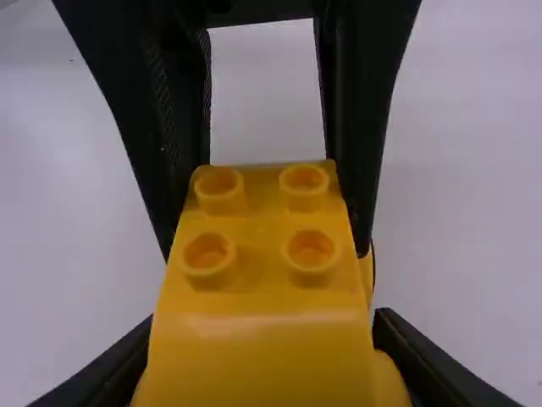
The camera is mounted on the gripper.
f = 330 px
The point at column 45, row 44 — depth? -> The point at column 45, row 44 appears at a camera distance of 11.9 inches.
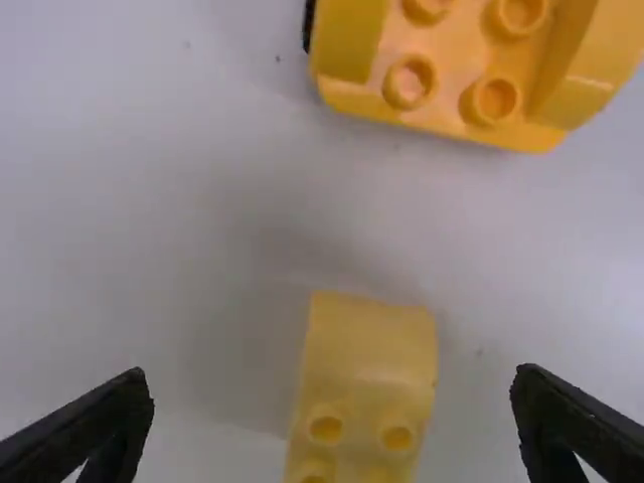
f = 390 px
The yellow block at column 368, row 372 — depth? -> The yellow block at column 368, row 372 appears at a camera distance of 3.3 inches.
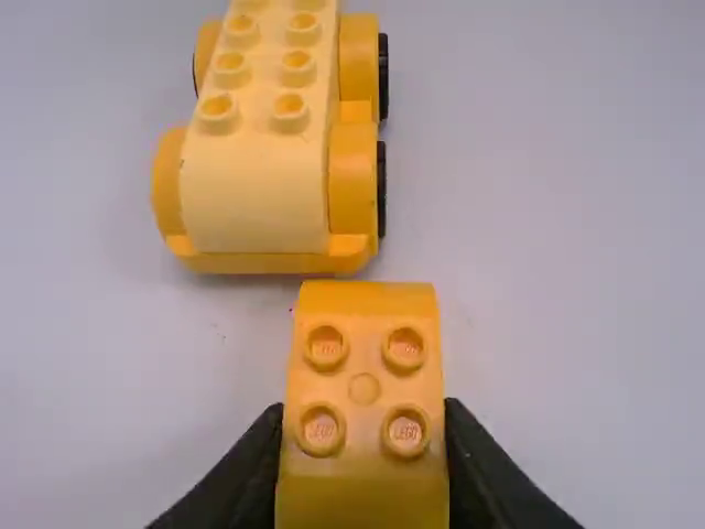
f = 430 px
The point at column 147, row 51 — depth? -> The point at column 147, row 51 appears at a camera distance of 7.1 inches.
